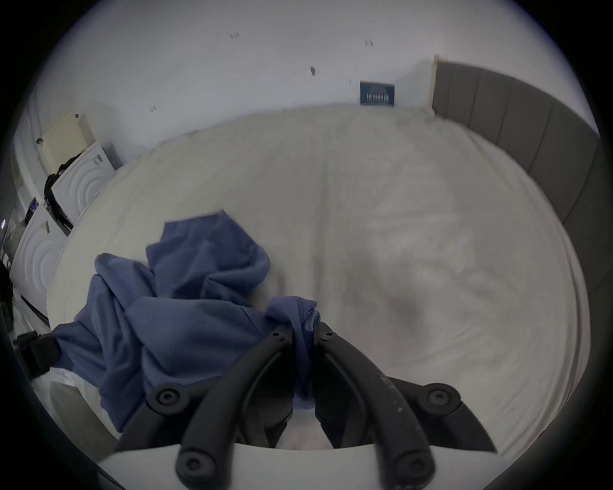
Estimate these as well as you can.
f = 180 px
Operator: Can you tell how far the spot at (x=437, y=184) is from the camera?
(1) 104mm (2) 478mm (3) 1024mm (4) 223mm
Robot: (4)
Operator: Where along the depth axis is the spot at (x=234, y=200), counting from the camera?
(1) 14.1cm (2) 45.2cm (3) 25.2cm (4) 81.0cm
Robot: (3)
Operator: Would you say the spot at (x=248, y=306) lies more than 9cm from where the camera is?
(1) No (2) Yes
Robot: (2)
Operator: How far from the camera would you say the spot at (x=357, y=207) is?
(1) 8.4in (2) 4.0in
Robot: (1)
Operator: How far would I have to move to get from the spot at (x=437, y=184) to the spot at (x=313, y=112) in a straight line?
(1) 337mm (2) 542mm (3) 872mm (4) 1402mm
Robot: (2)
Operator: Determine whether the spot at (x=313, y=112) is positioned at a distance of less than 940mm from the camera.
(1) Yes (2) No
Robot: (1)
